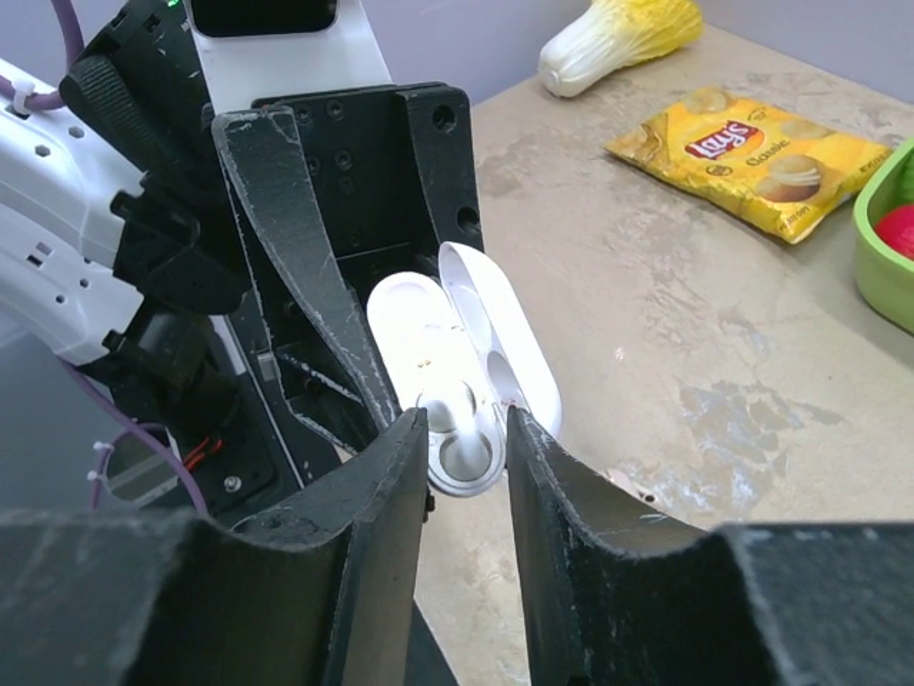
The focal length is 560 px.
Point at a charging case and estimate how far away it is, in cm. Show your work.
Location: (454, 339)
Endpoints: (397, 393), (534, 339)
Span in the image = √((534 - 397)² + (393 - 339)²) = 147 px
Physical span ≈ 4.0 cm
Distance = focal length · physical span / span in the image = 560 · 4.0 / 147 = 15.2 cm
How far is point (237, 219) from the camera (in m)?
0.165
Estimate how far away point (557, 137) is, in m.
0.678
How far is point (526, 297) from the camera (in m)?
0.542
